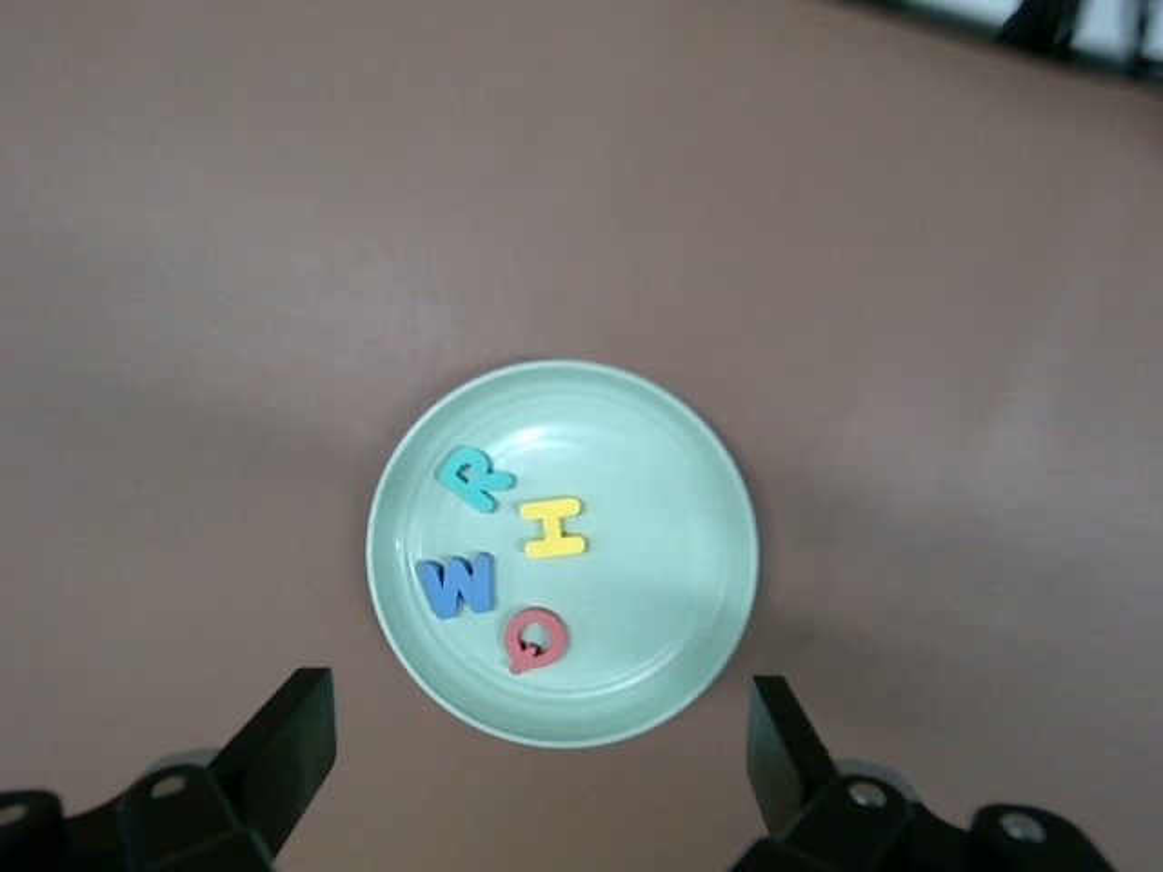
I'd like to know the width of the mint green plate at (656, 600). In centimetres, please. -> 19.9 cm
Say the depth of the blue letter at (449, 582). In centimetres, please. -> 37.9 cm
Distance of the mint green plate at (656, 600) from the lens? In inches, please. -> 14.9 in
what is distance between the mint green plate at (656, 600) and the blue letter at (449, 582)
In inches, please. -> 4.4 in
